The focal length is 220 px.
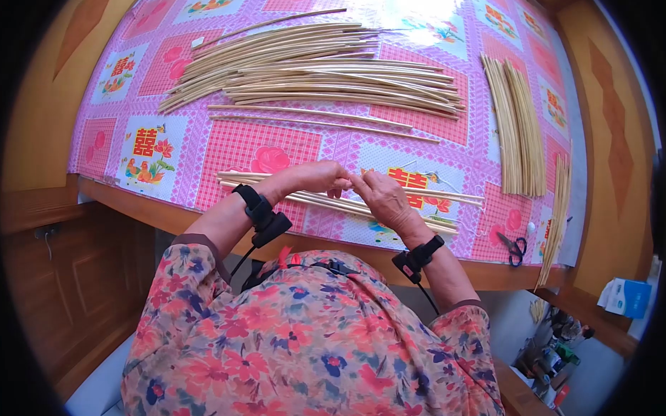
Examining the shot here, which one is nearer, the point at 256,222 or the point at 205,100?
the point at 256,222

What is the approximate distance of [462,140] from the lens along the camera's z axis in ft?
1.67

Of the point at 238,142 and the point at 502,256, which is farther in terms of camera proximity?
the point at 502,256

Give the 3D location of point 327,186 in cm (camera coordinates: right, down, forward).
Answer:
(-1.0, -3.7, 37.3)

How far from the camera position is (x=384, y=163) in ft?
1.66

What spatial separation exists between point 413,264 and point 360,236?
0.16 metres

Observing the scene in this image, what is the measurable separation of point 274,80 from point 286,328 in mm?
515

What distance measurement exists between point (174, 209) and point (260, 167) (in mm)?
277

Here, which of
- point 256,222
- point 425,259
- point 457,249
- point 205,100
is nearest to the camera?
point 256,222

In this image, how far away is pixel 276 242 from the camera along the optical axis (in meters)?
0.53

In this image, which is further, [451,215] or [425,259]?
[451,215]

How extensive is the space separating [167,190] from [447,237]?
30.97 inches

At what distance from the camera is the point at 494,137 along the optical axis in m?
0.52

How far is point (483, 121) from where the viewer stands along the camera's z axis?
0.51 metres

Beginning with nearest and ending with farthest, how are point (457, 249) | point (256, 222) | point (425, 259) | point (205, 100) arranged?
1. point (256, 222)
2. point (425, 259)
3. point (205, 100)
4. point (457, 249)

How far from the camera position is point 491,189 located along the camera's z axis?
530 mm

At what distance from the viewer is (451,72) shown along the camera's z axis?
49.1 centimetres

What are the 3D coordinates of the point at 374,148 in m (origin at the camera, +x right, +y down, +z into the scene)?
(0.098, -0.140, 0.501)

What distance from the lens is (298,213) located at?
1.660 ft

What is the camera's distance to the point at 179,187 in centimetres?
48.4

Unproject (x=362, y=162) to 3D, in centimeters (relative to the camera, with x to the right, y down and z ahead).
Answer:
(7.0, -10.7, 50.1)

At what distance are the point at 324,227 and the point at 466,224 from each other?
39.3 centimetres

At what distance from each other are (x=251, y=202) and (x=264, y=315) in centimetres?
16.7
